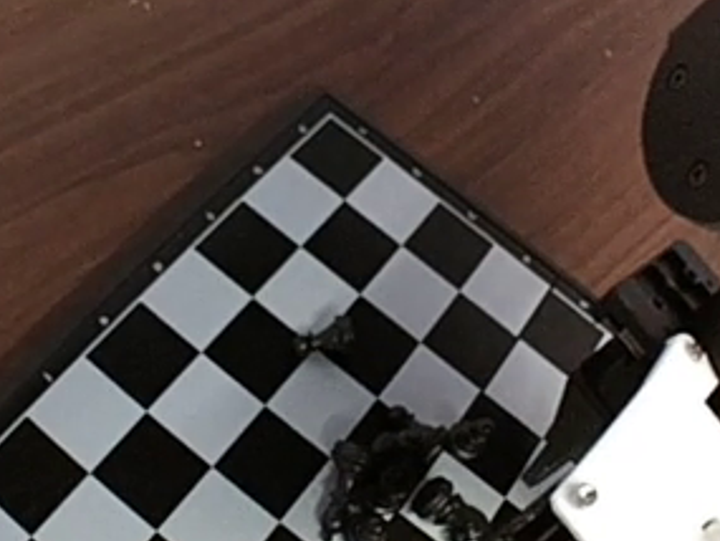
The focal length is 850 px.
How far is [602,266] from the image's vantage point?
41.0 centimetres

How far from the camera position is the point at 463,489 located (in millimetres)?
324

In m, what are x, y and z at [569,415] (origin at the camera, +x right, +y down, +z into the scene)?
(0.069, 0.048, 0.274)

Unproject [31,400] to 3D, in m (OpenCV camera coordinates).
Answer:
(-0.120, 0.048, 0.294)

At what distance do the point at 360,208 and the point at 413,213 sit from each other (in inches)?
0.96

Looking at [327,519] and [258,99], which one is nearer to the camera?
[327,519]

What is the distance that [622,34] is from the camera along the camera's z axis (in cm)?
49.7

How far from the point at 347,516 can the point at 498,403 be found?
83 millimetres

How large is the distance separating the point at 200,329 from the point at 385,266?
0.083 m

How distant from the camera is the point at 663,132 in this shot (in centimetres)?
18.4

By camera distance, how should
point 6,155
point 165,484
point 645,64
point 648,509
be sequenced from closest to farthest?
point 648,509, point 165,484, point 6,155, point 645,64

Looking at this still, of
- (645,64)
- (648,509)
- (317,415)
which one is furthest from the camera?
(645,64)

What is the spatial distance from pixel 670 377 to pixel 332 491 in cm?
13.7

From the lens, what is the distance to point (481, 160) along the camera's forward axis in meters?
0.420

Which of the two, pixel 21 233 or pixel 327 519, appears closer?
pixel 327 519

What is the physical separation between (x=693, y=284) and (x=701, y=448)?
0.076 m

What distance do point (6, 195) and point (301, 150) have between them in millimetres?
132

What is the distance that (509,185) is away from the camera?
0.417 metres

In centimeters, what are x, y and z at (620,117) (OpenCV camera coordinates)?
(14.7, -8.6, 46.2)

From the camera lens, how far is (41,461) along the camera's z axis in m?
0.286

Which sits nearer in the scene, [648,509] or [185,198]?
[648,509]

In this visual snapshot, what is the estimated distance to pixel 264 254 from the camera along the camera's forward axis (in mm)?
346

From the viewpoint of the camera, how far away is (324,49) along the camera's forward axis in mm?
425
